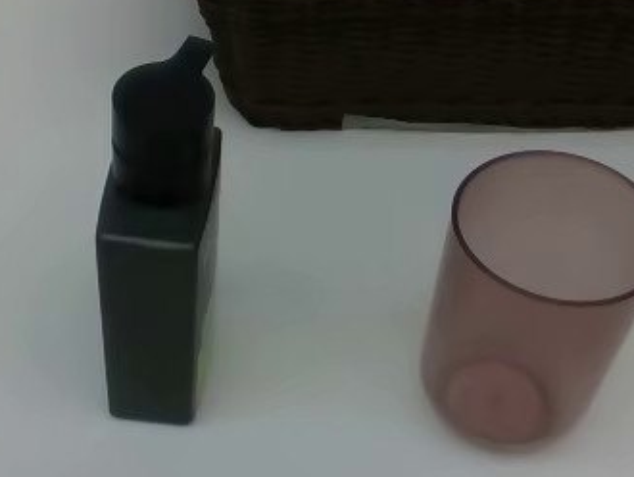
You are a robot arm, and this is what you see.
Straight-line distance, point (427, 218) to the pink-brown cup at (540, 297): one hundred fifty-nine millimetres.
Straight-line distance, point (450, 120) to the dark green pump bottle at (158, 268): two hundred twenty-seven millimetres.
Straight-line distance, point (339, 424) to point (148, 45): two hundred forty millimetres.
Straight-line distance, point (456, 114) to point (513, 233): one hundred forty-one millimetres.
The camera sees the dark green pump bottle at (158, 268) at a depth of three hundred sixty-eight millimetres.
